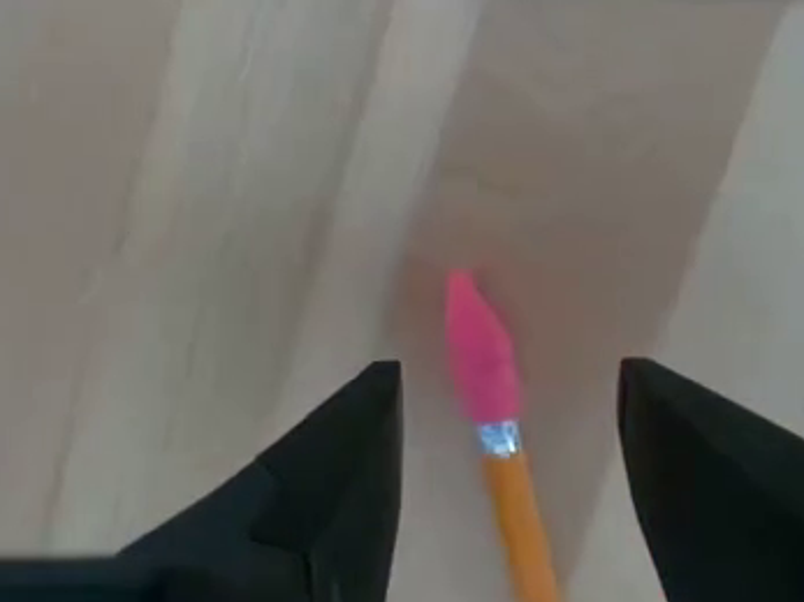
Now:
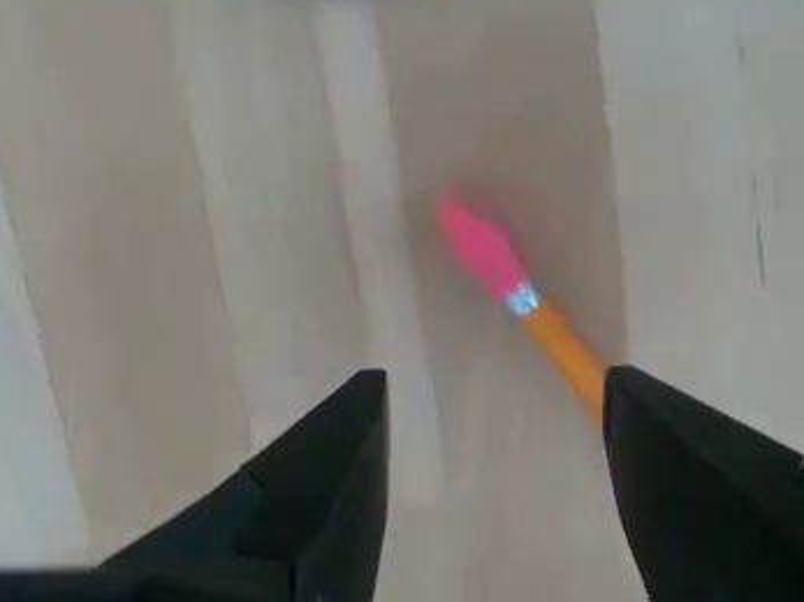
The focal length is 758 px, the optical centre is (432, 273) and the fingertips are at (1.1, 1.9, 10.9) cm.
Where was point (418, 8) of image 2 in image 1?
[538, 20]
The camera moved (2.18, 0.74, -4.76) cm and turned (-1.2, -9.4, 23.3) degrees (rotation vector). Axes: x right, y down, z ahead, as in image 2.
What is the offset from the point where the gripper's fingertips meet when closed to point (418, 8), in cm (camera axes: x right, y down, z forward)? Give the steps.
In image 1: (538, 20)
Lens distortion: small
With the camera's turn undone = (538, 20) rotated by (1.2, 9.4, -23.3) degrees = (549, -52)
Disparity in x = 549 - 418 = 131 px
Pixels from centre = 549 - 432 = 117 px
Depth = (focal length * move right - pixels from centre * move ahead) / disparity = (758 * 2.18 - 117 * (-4.76)) / 131 = (1652.44 - (-556.92)) / 131 = 2209.36 / 131 = 16.9 cm
Right of the camera = (x - centre x) * depth / focal length = (418 - 432) * 16.9 / 758 = -0.3 cm
Down from the camera = (y - centre y) * depth / focal length = (8 - 273) * 16.9 / 758 = -5.9 cm
Offset = (right, down, depth) - fingertips = (-0.3, -5.9, 16.9) - (1.1, 1.9, 10.9) = (-1.4, -7.8, 6.0) cm
Would closing now pinch that exact spot? no
